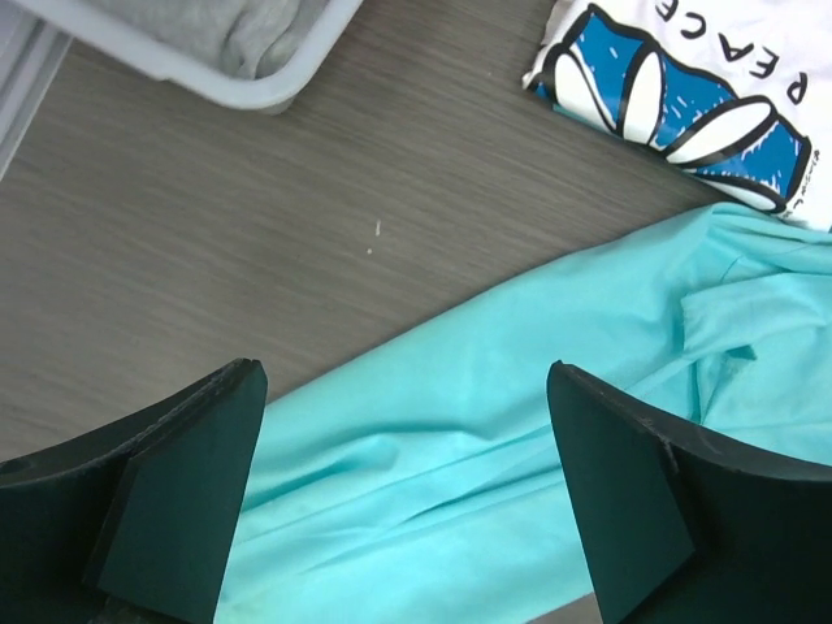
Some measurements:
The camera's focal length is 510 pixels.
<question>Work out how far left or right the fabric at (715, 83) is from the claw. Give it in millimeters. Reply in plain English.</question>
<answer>For the fingers to line up with the fabric at (715, 83), the hand should shift 218 millimeters to the right.</answer>
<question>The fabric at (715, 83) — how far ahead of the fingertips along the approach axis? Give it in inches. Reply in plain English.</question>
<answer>The fingertips would draw level with the fabric at (715, 83) after a forward move of 11 inches.</answer>
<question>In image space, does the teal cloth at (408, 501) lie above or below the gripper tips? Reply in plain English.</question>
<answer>In the image, the teal cloth at (408, 501) is below the gripper tips.</answer>
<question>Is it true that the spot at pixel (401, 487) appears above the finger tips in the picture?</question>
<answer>No.</answer>
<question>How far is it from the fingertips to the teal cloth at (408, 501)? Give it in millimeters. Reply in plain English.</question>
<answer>The gap from the gripper tips to the teal cloth at (408, 501) is around 231 millimeters.</answer>
